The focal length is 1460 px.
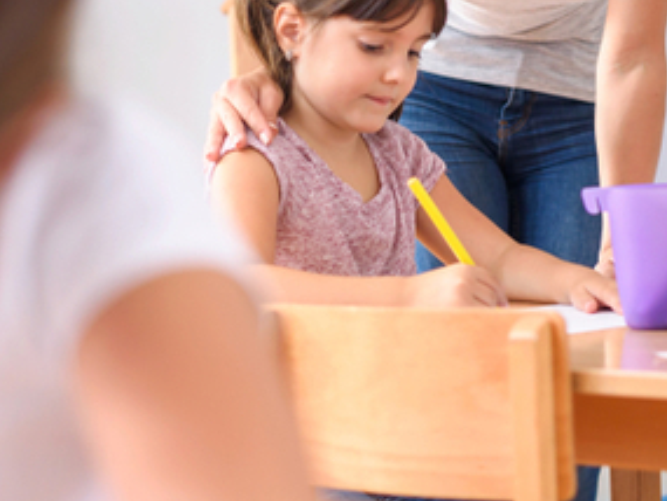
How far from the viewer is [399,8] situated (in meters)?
1.52

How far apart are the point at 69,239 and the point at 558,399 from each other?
1.79ft

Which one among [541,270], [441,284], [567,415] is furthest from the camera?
[541,270]

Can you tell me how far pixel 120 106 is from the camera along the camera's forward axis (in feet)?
1.46

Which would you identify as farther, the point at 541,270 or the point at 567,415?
the point at 541,270

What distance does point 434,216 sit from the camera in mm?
1385

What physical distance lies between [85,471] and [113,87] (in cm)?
12

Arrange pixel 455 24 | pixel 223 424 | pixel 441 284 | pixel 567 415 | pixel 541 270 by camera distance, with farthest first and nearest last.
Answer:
pixel 455 24 > pixel 541 270 > pixel 441 284 > pixel 567 415 > pixel 223 424

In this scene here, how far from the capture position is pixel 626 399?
1.03m

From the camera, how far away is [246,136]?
1.51 meters

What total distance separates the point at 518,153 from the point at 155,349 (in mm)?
1437

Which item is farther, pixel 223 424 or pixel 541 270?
pixel 541 270

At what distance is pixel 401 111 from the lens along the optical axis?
184 cm

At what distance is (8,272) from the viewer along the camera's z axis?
412 millimetres

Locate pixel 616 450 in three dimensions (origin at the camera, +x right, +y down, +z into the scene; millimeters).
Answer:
(203, 143, 1039)

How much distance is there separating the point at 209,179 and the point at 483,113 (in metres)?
0.39

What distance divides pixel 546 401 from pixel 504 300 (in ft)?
1.38

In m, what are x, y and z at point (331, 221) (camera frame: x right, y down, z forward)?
(0.00, -0.03, 1.55)

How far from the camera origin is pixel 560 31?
176 cm

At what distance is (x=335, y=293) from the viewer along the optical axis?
52.7 inches

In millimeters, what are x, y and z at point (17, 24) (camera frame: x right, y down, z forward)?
(-77, -55, 365)

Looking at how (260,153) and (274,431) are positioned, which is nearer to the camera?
(274,431)

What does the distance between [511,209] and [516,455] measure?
91 centimetres
